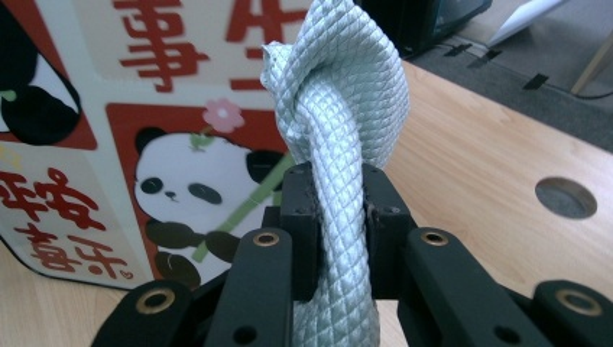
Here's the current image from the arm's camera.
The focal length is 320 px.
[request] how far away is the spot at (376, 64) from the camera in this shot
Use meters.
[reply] 0.092
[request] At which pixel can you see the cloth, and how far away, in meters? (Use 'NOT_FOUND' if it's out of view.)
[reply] (340, 93), 0.095 metres
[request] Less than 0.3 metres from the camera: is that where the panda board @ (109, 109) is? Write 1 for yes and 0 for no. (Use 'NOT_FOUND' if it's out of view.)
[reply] 1
